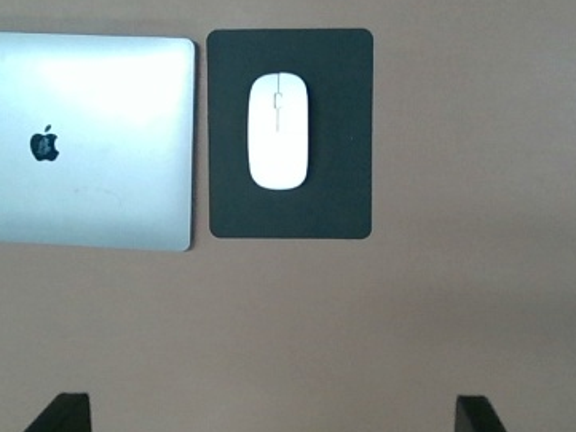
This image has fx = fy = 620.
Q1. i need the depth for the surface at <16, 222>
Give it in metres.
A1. 0.645 m

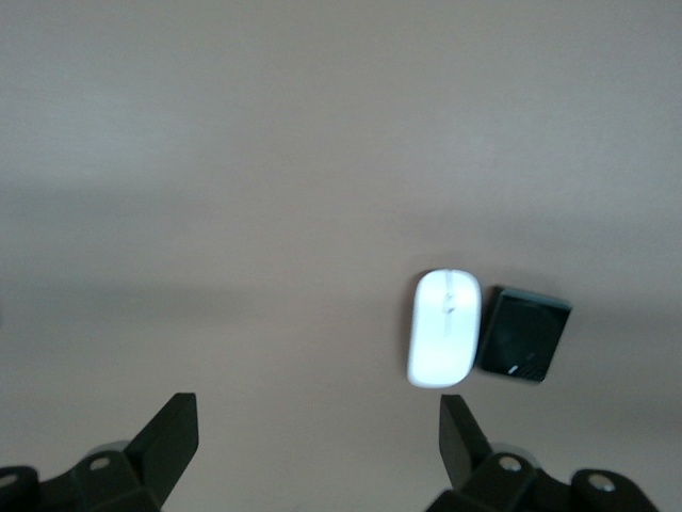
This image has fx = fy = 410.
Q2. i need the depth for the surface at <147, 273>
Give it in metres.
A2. 0.357 m

